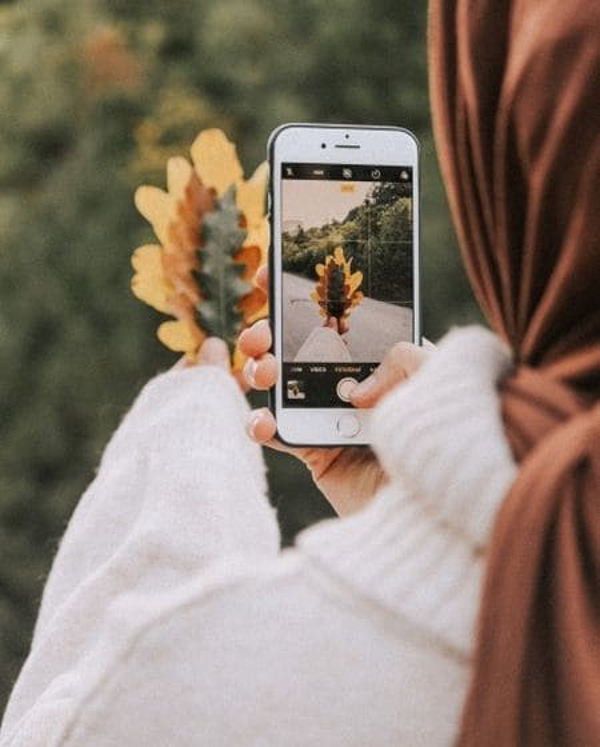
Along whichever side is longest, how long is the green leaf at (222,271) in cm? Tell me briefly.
Roughly 7.6 cm at its longest.
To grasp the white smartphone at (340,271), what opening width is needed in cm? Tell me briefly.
Around 6.9 cm, I'd say.
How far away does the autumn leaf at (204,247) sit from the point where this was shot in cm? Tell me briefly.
Roughly 102.9 cm.
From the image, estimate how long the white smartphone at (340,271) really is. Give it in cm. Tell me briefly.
I'd guess 14.8 cm.
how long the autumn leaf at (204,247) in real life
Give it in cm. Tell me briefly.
10.7 cm end to end.
